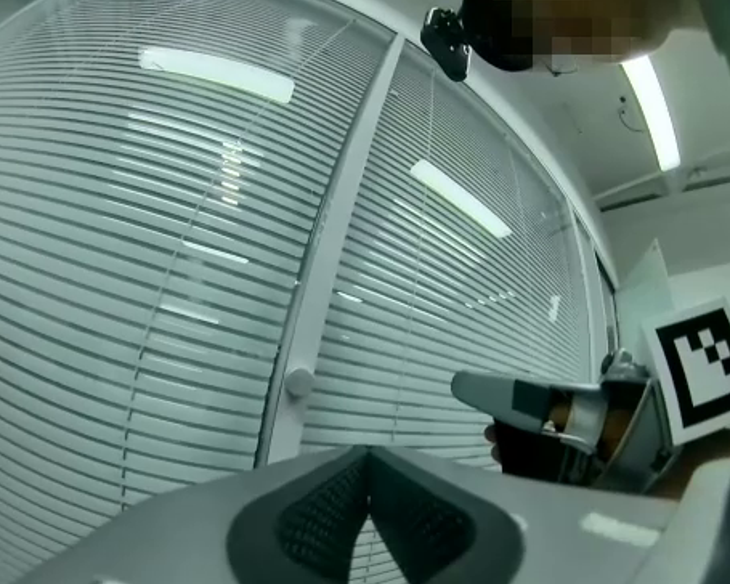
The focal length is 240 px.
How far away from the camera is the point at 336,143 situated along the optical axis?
40.1 cm

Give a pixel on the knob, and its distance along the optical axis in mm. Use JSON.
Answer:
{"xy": [297, 382], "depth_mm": 232}

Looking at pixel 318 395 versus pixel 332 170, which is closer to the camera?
pixel 318 395

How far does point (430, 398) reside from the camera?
0.36 m

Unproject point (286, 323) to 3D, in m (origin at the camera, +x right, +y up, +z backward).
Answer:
(-0.095, -0.036, -0.283)

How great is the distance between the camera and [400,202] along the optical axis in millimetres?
438

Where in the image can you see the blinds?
(101, 244)

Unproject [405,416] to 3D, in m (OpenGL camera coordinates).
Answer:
(0.061, -0.187, -0.330)

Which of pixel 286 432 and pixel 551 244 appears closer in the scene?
pixel 286 432

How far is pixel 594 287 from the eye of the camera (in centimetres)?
100.6

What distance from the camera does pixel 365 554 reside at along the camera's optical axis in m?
0.23

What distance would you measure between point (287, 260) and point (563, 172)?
1826mm

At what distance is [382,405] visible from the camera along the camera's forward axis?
1.046 ft

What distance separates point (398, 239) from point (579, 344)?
0.89 m

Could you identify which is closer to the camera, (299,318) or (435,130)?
(299,318)

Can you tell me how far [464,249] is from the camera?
49.3 centimetres

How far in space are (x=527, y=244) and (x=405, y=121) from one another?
1.613ft

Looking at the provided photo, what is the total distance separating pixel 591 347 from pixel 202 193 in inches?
51.91

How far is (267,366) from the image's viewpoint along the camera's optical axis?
0.27 metres
